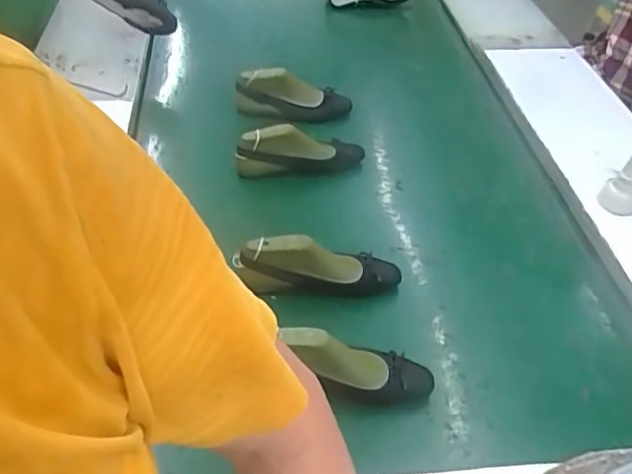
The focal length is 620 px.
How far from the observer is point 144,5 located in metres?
1.376

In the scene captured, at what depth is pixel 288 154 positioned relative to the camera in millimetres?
1184

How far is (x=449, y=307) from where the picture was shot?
1.001 meters

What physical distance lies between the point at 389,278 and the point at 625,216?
0.476m

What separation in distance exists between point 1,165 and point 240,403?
17.5 centimetres

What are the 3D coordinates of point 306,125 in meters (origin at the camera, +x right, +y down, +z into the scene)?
(-0.022, -0.245, 1.351)

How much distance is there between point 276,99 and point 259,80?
0.182 feet

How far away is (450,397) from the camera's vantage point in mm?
872

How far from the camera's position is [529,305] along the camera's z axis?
1.035 m

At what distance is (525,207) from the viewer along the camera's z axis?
119.3cm

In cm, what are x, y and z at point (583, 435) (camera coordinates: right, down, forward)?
(36.5, 27.1, 83.8)

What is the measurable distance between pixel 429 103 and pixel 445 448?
0.868 metres

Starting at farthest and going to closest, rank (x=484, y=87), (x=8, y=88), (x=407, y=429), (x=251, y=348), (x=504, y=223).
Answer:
(x=484, y=87) → (x=504, y=223) → (x=407, y=429) → (x=251, y=348) → (x=8, y=88)

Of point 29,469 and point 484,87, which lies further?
point 484,87

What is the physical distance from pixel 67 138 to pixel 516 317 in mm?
909

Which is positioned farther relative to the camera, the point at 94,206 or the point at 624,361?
the point at 624,361

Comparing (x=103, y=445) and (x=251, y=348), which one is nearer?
(x=103, y=445)

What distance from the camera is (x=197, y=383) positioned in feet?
1.006

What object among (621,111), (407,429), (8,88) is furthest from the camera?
(621,111)

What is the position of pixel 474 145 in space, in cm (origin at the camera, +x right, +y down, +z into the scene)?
(34.4, -19.9, 133.4)

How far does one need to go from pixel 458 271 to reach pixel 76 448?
2.938ft

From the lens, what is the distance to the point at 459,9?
2.174 meters

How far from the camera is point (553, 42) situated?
1.701 m
